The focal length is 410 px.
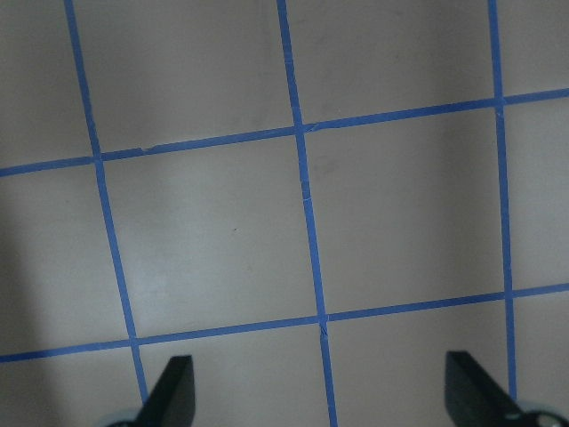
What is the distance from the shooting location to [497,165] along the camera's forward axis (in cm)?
49.4

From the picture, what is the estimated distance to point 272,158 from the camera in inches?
19.46

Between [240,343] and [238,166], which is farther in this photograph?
[240,343]

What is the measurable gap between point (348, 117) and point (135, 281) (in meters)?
0.330

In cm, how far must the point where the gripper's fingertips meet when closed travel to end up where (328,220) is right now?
35.0

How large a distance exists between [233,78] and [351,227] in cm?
22.6

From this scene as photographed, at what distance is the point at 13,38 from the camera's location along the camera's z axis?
0.476m

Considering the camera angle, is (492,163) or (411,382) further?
(411,382)

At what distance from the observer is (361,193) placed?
50.0 centimetres

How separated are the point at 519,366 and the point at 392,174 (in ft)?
0.990

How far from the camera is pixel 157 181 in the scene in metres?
0.498

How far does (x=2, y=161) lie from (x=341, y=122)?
411mm

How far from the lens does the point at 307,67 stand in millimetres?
479

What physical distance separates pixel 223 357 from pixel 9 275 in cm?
28.7

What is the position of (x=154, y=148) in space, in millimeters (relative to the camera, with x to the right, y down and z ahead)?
(-157, -80, 493)

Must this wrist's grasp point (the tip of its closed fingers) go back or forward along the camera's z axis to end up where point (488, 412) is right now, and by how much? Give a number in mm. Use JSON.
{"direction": "back", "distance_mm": 47}

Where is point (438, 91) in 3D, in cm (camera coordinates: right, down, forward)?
(17.9, -14.5, 48.2)

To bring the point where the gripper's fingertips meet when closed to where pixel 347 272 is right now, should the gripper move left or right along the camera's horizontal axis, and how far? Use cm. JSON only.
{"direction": "right", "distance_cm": 6.4}

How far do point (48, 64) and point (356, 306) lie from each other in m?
0.469

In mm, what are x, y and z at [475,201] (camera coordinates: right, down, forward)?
(230, -16, 500)

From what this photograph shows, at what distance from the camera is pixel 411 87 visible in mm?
482

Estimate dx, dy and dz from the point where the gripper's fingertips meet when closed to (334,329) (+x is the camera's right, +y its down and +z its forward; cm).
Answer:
(5.0, 8.8, 36.4)

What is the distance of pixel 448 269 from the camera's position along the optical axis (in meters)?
0.512

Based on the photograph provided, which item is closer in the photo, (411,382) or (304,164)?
(304,164)

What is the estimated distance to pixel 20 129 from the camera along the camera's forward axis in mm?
490
